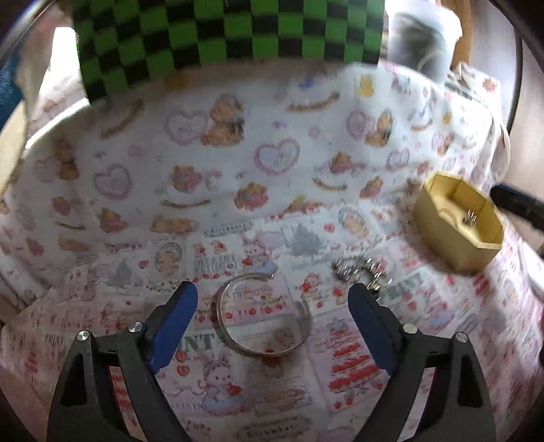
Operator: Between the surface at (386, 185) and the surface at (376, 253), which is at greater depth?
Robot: The surface at (386, 185)
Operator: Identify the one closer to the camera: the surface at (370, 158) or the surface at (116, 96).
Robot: The surface at (116, 96)
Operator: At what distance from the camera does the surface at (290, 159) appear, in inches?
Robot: Approx. 6.2 inches
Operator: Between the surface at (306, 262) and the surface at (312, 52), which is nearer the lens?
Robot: The surface at (312, 52)
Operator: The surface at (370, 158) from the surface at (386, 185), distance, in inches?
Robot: Approx. 2.1 inches
